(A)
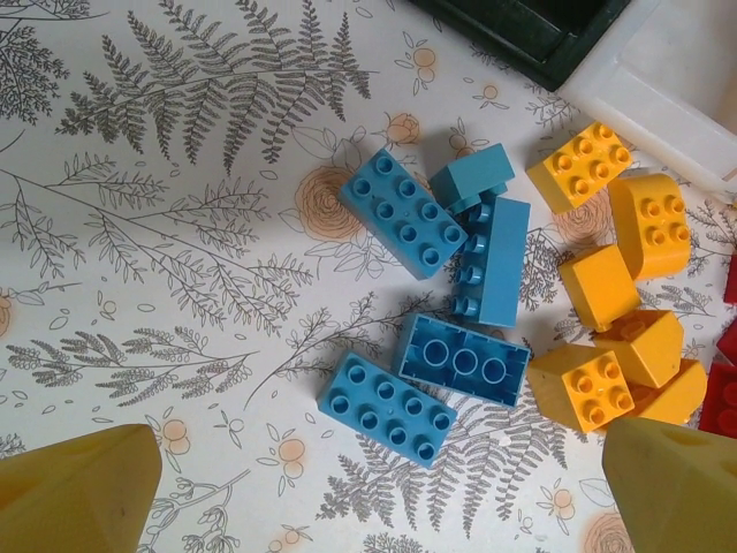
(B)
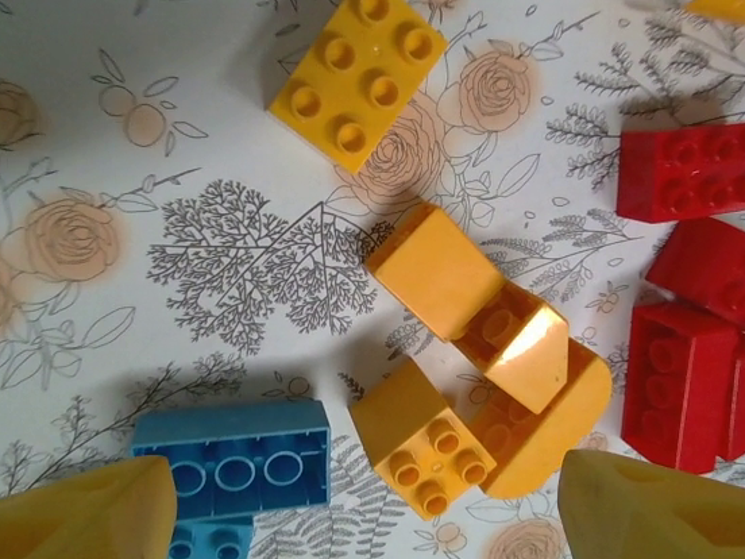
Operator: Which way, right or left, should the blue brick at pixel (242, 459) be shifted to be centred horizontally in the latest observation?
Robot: right
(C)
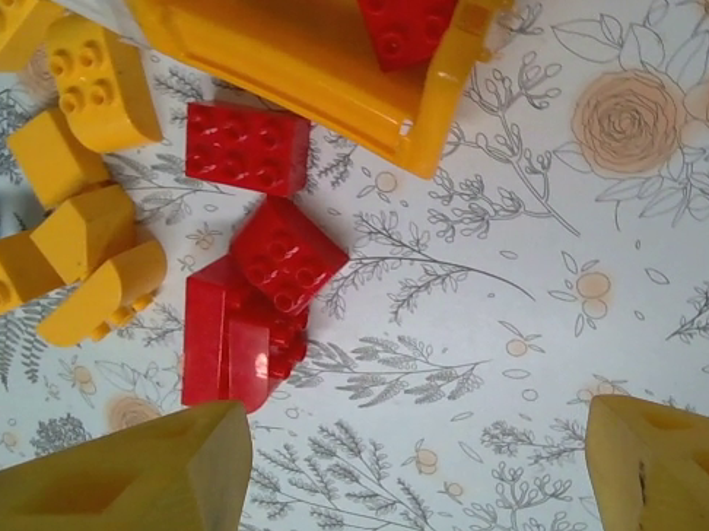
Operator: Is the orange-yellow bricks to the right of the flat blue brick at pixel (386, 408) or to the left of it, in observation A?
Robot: right
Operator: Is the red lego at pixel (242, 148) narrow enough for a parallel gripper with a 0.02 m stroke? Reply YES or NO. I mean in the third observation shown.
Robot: NO.
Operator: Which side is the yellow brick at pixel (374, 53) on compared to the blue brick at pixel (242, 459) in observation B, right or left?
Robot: right
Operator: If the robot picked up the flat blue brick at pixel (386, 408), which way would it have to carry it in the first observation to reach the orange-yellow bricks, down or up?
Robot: up
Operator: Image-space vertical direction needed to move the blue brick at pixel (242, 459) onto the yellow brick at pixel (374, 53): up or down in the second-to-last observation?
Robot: up
